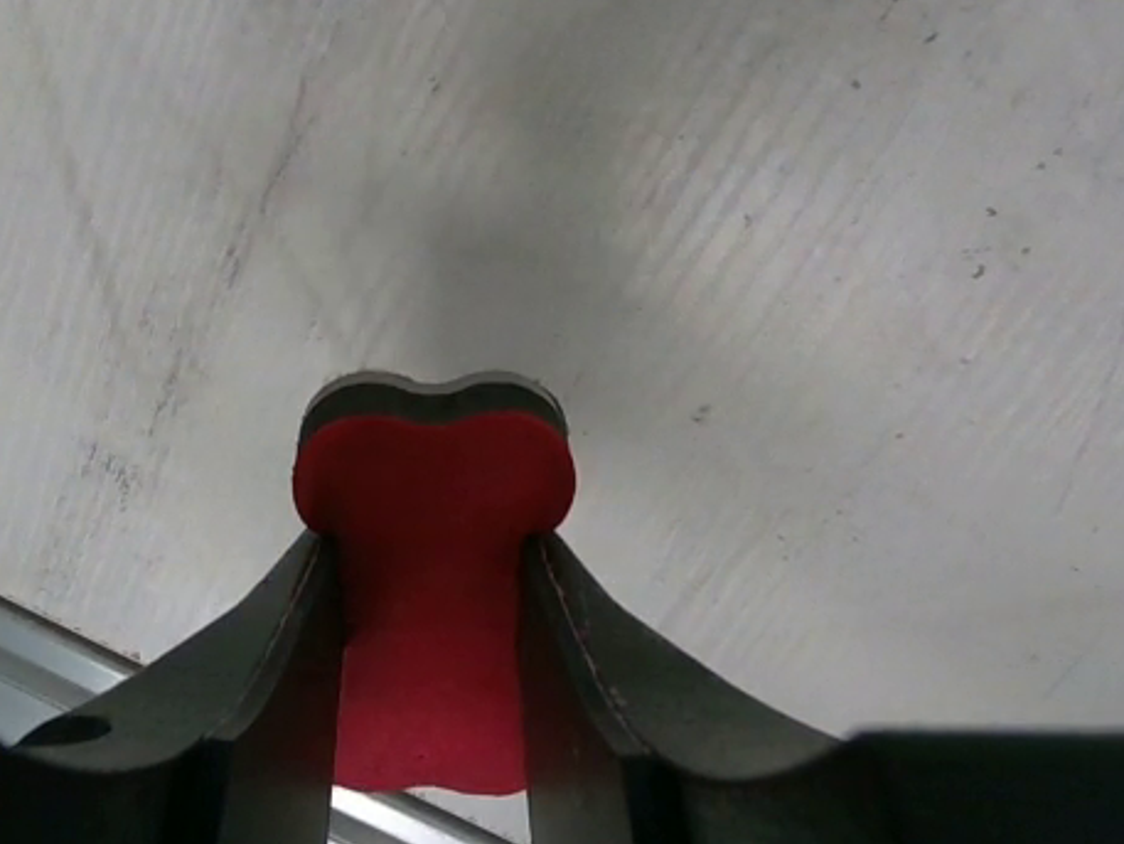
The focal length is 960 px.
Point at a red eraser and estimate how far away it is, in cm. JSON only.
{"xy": [431, 574], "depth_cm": 14.1}
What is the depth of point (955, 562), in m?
0.214
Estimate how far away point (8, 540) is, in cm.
24.1
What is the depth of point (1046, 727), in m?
0.225
